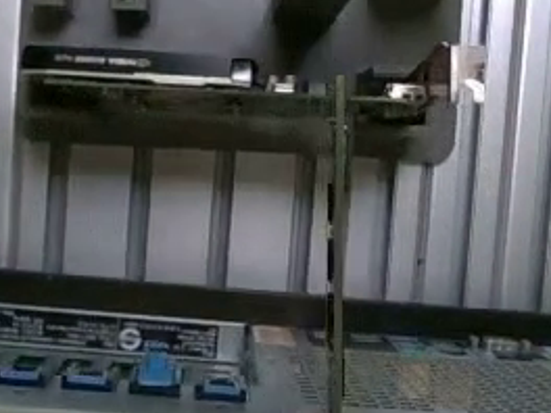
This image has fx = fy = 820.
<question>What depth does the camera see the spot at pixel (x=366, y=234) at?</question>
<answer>Around 0.400 meters</answer>
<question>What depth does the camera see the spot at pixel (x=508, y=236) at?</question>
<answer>Around 0.405 meters</answer>
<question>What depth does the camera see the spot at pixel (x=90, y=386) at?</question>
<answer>Around 0.246 meters</answer>
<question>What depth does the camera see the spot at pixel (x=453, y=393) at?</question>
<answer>Around 0.286 meters</answer>
